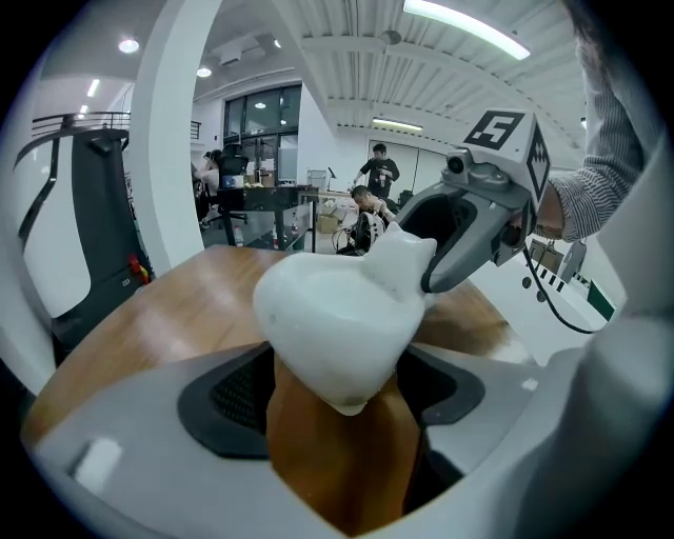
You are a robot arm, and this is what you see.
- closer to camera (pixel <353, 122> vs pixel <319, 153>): Pixel <353, 122>.
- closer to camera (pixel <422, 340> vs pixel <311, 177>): Pixel <422, 340>.
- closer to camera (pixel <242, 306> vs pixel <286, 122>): Pixel <242, 306>.
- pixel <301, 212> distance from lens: 5.7 feet.
